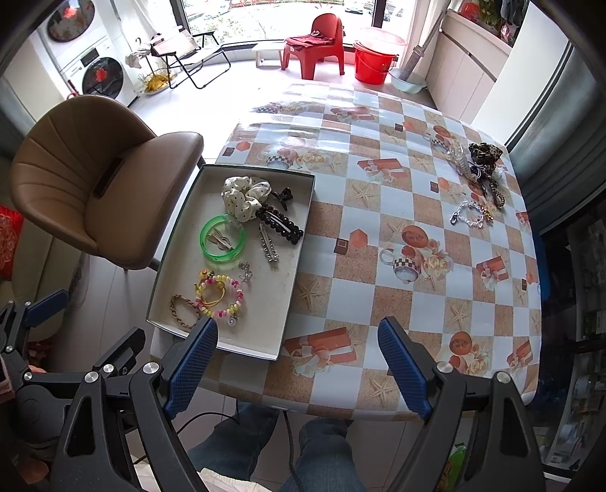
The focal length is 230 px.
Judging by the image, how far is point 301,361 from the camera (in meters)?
0.306

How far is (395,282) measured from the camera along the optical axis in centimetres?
34.1

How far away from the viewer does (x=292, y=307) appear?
33.3 cm

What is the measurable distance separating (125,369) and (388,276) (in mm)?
349

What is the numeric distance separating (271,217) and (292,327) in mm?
169

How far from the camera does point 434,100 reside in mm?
1222

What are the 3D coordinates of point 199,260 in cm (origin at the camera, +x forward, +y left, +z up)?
(35.3, 15.7, -0.4)

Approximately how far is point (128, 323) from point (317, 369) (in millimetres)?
1025

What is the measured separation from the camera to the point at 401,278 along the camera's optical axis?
13.48 inches

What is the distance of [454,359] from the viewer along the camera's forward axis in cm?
29.3

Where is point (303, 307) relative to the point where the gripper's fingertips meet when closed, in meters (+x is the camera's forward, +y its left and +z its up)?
(0.204, -0.008, -0.034)

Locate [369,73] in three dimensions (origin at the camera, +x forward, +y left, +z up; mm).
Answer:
(1296, -549, 1408)

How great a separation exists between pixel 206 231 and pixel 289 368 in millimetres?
251

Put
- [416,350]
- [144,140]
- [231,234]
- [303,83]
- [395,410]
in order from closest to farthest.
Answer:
[416,350] → [395,410] → [231,234] → [303,83] → [144,140]

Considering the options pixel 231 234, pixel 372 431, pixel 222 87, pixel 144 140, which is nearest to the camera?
pixel 231 234

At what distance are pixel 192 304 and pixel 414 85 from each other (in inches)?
79.13

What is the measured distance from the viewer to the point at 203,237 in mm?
360

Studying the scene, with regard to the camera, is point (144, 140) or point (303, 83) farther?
point (144, 140)

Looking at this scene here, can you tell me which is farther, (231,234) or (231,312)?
(231,234)

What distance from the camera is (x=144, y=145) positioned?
0.629m

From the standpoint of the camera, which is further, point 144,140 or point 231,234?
point 144,140

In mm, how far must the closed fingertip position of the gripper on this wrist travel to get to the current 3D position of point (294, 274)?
191

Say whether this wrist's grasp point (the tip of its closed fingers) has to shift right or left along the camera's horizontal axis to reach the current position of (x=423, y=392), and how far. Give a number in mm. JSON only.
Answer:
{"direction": "right", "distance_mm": 47}

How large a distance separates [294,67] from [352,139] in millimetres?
1731

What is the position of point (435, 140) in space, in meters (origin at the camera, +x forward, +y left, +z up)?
(0.443, -0.340, 0.287)

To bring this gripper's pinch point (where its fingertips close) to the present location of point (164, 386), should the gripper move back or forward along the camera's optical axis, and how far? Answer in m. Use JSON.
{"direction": "back", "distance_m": 0.059}

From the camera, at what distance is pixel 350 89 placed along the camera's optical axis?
1.627 ft
